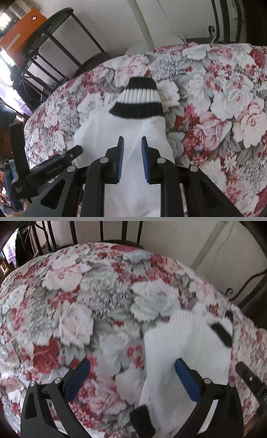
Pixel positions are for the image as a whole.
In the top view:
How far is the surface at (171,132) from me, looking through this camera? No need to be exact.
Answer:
18 cm.
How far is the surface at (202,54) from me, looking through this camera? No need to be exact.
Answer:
18 cm.
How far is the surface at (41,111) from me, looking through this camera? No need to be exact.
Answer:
39 cm.
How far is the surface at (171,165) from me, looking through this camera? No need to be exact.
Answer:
7 cm.
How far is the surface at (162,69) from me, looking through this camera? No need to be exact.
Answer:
22 cm.
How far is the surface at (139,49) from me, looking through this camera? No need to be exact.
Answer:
55 cm.
